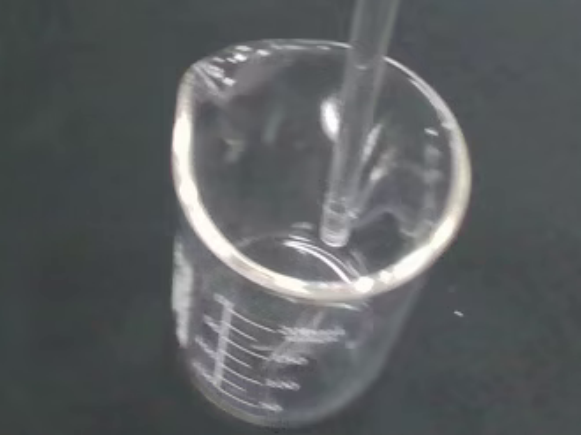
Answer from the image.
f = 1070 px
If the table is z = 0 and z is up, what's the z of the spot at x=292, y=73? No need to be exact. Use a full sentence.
Relative to the table, the height of the spot at x=292, y=73 is 87 millimetres.

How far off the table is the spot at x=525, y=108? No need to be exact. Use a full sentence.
Relative to the table, the height of the spot at x=525, y=108 is 0 millimetres.

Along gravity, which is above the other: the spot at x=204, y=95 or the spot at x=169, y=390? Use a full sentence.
Of the spot at x=204, y=95 and the spot at x=169, y=390, the spot at x=204, y=95 is higher.

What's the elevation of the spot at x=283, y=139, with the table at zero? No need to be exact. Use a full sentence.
Measured up from the table, the spot at x=283, y=139 is at 66 millimetres.

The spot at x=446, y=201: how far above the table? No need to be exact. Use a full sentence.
Relative to the table, the height of the spot at x=446, y=201 is 95 millimetres.

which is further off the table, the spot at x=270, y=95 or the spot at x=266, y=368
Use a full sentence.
The one that's higher is the spot at x=270, y=95.

